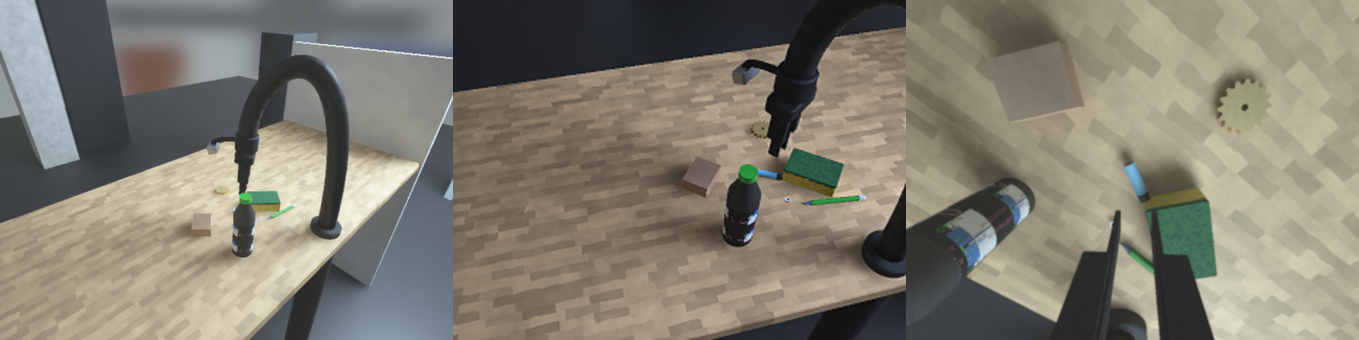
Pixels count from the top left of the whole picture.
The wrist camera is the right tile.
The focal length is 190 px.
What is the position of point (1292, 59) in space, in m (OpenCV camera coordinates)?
(0.157, -0.109, 0.184)

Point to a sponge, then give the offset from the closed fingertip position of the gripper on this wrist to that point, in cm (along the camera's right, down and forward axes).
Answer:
(1186,228), offset (5.7, 2.4, 5.7)

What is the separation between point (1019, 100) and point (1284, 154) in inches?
11.34

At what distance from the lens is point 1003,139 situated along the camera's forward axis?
8.52 inches

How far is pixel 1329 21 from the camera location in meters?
0.174

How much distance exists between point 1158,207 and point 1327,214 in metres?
0.222

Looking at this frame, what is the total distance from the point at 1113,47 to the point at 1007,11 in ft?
0.342

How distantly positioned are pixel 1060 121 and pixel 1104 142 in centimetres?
5.3

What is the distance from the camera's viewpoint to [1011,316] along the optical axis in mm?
1530

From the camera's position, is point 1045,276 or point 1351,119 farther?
point 1045,276

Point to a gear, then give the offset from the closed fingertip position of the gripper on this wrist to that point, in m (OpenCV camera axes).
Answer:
[1251, 105], offset (0.118, -0.108, 0.039)

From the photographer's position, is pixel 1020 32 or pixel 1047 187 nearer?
pixel 1020 32

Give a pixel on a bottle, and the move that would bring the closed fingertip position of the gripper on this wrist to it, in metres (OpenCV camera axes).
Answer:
(960, 241), offset (-0.133, 0.013, -0.009)

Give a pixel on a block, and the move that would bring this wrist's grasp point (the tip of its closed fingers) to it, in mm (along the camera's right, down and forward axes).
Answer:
(1036, 81), offset (-90, -122, 19)

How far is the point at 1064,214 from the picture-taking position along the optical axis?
0.246 m

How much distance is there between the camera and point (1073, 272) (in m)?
0.277

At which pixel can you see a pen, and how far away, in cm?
(1139, 258), 25.3 cm

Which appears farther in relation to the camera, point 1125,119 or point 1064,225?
point 1064,225

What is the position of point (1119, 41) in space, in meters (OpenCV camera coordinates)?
(-0.013, -0.125, 0.183)

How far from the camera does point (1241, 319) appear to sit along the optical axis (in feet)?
0.983

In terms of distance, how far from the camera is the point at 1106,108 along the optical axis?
0.666 feet

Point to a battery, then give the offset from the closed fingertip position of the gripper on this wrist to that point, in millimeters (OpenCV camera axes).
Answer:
(1137, 181), offset (3, -28, 63)

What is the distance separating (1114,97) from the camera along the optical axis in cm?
19.9
